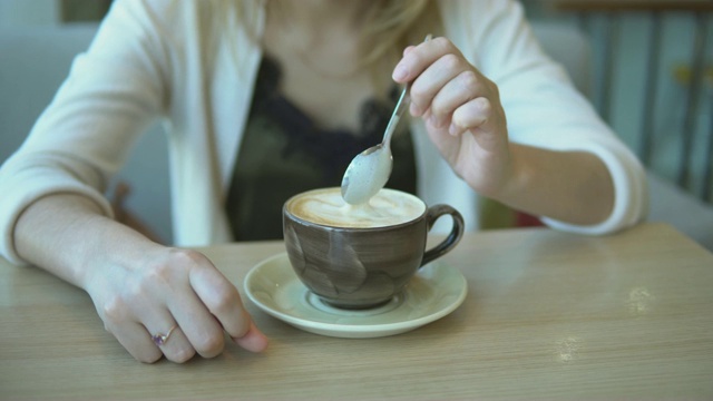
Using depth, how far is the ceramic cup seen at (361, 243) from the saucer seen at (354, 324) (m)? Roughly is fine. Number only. 0.06
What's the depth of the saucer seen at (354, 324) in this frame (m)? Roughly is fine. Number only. 0.70
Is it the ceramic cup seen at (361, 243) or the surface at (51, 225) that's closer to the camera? ceramic cup seen at (361, 243)
